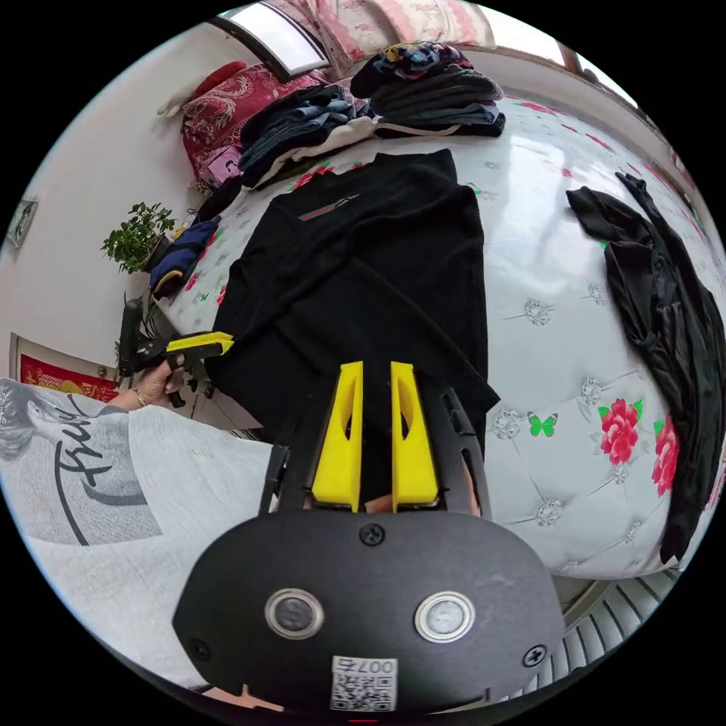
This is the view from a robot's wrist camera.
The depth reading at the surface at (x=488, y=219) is 270 mm.
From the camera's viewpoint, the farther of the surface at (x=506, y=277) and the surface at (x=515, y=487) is the surface at (x=506, y=277).
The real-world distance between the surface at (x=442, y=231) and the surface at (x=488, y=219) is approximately 97 mm.
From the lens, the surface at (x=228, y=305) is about 440 mm away.
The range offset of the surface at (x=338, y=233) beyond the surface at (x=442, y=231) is 53 mm.
